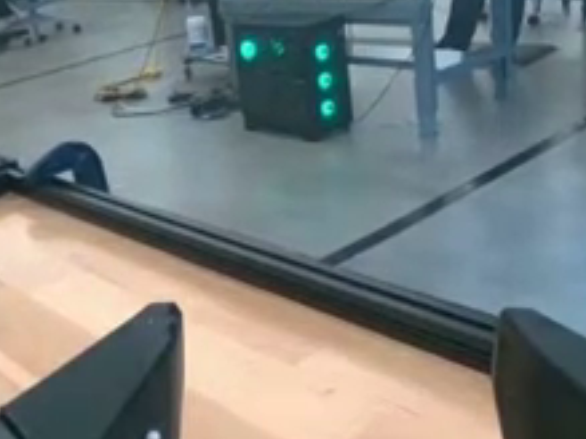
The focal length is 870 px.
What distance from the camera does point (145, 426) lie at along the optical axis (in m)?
0.088

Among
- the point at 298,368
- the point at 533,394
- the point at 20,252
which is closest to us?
the point at 533,394

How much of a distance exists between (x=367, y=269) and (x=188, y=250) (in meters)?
1.917

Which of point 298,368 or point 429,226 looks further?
point 429,226

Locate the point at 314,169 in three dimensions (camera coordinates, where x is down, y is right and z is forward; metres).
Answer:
(-0.188, 0.078, 3.303)

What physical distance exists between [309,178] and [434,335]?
279.1cm

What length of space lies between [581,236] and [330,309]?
2.229 m

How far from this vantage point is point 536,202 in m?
2.845

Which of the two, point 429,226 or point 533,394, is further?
point 429,226

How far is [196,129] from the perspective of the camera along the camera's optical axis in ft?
13.092

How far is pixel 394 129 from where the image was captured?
3645mm

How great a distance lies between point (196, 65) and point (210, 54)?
3.66 inches

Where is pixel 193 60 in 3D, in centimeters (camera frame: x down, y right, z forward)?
(-85.7, -53.6, 465.8)

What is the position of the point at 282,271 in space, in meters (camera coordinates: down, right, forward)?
(0.033, -0.007, 0.553)

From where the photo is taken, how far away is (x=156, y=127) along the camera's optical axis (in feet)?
13.499

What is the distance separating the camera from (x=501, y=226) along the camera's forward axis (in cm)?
269.9

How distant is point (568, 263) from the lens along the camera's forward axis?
2435 millimetres

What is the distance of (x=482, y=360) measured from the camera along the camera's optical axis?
0.444m

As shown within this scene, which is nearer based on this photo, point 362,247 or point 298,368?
point 298,368

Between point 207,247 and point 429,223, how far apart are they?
2.219 m

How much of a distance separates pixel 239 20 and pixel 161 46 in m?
1.281

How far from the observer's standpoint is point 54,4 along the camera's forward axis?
5276mm

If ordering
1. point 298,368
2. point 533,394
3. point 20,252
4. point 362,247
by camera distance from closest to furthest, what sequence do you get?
1. point 533,394
2. point 298,368
3. point 20,252
4. point 362,247
